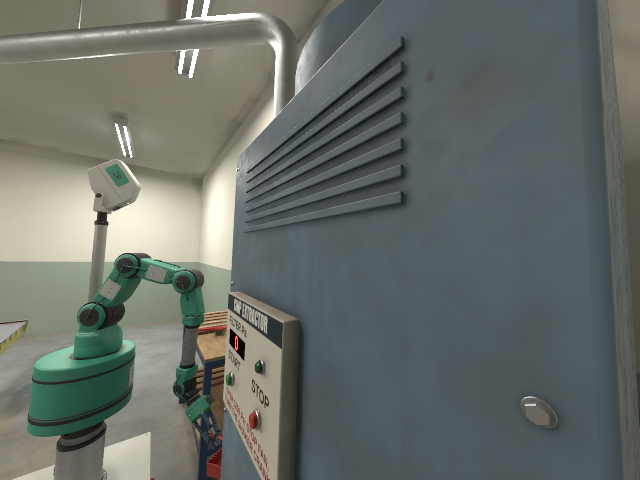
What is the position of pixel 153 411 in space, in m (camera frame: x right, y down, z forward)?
(-1.482, 1.527, 2.046)

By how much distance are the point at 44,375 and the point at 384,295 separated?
57.42 inches

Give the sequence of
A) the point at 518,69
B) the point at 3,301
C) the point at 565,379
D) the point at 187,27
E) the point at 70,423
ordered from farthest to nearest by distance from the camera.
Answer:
the point at 3,301 → the point at 187,27 → the point at 70,423 → the point at 518,69 → the point at 565,379

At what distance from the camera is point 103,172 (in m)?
1.282

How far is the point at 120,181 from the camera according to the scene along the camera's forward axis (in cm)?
130.3

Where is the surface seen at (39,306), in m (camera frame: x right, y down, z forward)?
(-4.571, 1.084, 3.745)

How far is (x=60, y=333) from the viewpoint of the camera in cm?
385.2

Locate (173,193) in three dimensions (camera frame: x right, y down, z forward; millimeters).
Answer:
(-3123, -991, 4899)

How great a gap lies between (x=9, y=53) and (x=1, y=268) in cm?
409.5

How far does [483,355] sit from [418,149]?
173mm

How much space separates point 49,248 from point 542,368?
19.470 ft

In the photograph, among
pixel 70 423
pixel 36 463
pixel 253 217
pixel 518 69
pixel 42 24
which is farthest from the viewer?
pixel 42 24

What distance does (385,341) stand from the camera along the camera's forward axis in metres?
0.227

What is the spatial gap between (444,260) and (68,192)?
592.1 cm

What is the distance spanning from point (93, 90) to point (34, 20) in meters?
0.787

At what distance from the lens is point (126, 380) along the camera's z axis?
43.72 inches

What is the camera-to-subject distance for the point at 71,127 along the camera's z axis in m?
3.185

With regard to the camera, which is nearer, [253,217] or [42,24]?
[253,217]

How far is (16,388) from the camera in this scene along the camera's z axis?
91.50 inches

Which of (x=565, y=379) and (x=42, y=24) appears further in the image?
(x=42, y=24)

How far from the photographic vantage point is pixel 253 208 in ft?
1.759

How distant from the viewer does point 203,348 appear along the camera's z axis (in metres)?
1.501

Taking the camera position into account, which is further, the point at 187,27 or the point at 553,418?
the point at 187,27
